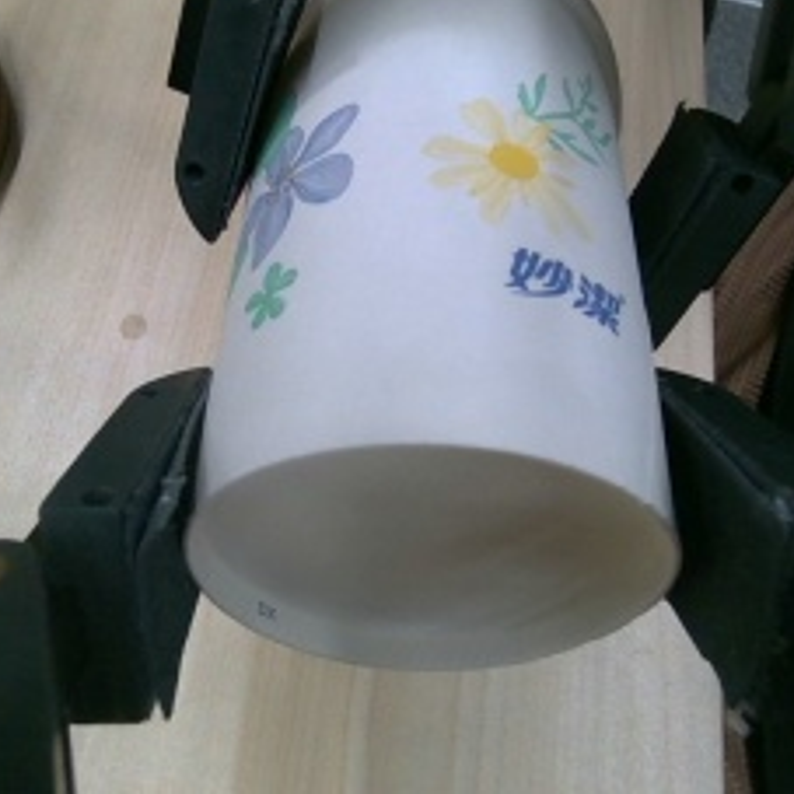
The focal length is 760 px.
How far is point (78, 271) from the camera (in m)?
0.184
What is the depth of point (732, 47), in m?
1.131
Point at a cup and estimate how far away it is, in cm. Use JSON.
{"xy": [428, 529], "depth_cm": 7.1}
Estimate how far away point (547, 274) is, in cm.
7.0
